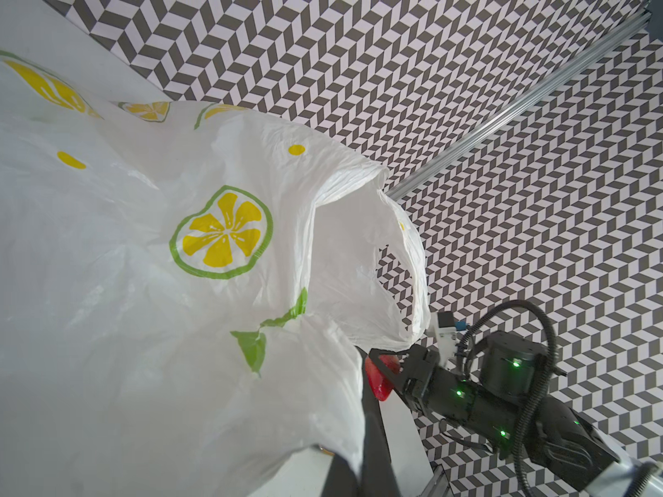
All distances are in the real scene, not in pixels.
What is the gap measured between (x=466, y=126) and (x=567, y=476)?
82.4 centimetres

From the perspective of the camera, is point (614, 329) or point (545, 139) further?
point (545, 139)

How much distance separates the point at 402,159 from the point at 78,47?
0.72m

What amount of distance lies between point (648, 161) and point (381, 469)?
3.211ft

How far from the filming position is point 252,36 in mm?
498

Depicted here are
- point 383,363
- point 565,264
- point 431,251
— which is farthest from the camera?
point 431,251

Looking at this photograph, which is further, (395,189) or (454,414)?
(395,189)

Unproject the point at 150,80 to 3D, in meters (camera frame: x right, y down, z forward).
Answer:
(-0.297, -0.257, 0.492)

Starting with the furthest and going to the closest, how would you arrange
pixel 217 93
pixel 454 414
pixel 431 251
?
1. pixel 431 251
2. pixel 217 93
3. pixel 454 414

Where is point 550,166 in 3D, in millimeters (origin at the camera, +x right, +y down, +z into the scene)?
(600, -210, 753)

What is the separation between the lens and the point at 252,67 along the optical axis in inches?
20.97

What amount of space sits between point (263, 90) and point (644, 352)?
0.94 m

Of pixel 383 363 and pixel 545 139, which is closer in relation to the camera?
pixel 383 363

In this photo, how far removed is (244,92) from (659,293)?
951 millimetres

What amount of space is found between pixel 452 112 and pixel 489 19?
8.19 inches

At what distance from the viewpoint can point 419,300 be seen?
0.23m

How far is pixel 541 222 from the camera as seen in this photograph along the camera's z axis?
72.9cm

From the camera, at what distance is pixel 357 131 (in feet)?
2.38

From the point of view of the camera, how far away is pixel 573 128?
743mm

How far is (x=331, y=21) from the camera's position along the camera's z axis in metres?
0.52

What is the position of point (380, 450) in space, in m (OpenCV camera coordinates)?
(0.012, 0.046, 0.065)

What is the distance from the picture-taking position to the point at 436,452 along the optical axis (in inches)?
27.33

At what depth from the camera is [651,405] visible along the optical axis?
0.53 metres
